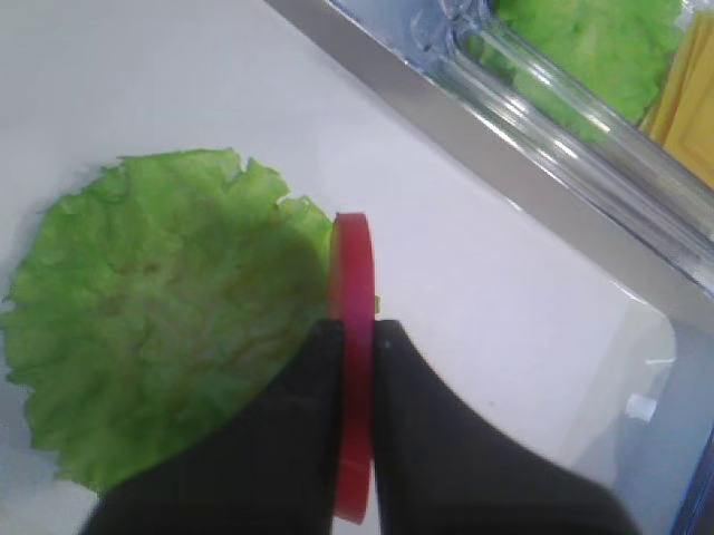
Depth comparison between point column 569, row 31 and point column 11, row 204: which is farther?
point column 569, row 31
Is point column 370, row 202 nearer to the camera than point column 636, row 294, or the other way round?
point column 370, row 202
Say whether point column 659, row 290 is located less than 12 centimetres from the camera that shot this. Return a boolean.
False
